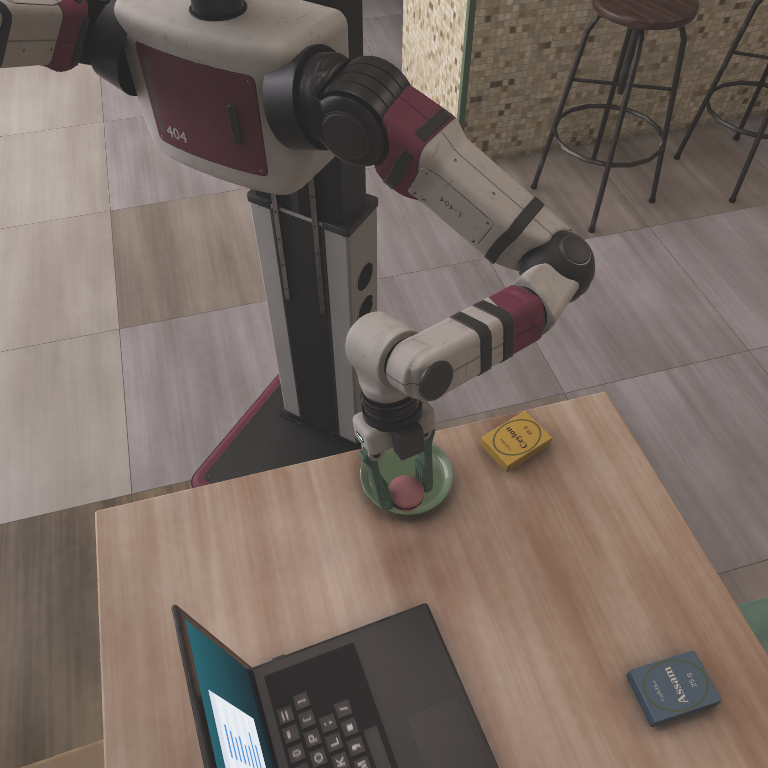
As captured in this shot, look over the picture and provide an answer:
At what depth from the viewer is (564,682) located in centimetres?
84.5

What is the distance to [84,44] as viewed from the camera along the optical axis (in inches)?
36.23

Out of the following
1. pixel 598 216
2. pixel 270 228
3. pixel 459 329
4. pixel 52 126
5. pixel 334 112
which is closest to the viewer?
pixel 459 329

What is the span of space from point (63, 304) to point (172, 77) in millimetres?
1618

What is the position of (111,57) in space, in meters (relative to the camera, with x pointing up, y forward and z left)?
(0.409, 0.906, 0.341)

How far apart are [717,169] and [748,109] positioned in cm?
26.4

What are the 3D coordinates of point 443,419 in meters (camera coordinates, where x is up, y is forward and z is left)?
(-0.099, 2.027, -0.167)

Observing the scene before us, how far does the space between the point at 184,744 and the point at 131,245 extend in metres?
2.012

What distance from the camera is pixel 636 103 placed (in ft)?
9.200

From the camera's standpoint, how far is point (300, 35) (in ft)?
2.709

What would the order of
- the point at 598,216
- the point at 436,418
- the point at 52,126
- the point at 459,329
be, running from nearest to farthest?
the point at 459,329
the point at 436,418
the point at 598,216
the point at 52,126

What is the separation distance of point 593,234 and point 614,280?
0.237 meters

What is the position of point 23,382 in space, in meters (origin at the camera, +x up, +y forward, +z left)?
(0.004, 2.106, 1.050)

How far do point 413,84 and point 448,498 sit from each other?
256.1cm

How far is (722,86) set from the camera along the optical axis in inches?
105.73

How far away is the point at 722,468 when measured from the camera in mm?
1928

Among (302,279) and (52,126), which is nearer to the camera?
(302,279)

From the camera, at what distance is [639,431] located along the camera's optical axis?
2.003m

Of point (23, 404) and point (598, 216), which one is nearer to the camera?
point (23, 404)

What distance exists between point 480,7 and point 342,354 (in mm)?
1521

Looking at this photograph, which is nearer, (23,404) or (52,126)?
(23,404)

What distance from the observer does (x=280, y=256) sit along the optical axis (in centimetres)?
131.2

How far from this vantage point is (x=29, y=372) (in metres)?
2.130
